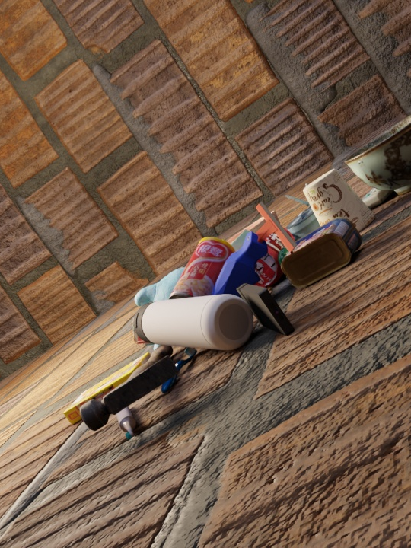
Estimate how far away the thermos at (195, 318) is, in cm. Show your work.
Opposite edges: (135, 322), (254, 322)
True size across the line of sight ≈ 16.1 cm
Size in pixels = 254 - 135 = 119 px
Focal length ≈ 700 px
Distance = focal length × true size / size in pixels = 700 × 16.1 / 119 = 94.7 cm
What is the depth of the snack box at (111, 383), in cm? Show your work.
Opposite edges: (68, 421), (148, 351)
True size across the line of sight ≈ 16.8 cm
Size in pixels = √((148 - 68)² + (421 - 351)²) = 106 px
Distance = focal length × true size / size in pixels = 700 × 16.8 / 106 = 110.9 cm
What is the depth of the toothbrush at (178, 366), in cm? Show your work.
Opposite edges: (193, 348), (160, 392)
True size across the line of sight ≈ 7.2 cm
Size in pixels = √((193 - 160)² + (392 - 348)²) = 55 px
Distance = focal length × true size / size in pixels = 700 × 7.2 / 55 = 91.6 cm
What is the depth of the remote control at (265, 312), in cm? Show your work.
Opposite edges: (247, 283), (287, 335)
True size across the line of sight ≈ 7.7 cm
Size in pixels = √((287 - 247)² + (335 - 283)²) = 66 px
Distance = focal length × true size / size in pixels = 700 × 7.7 / 66 = 81.7 cm
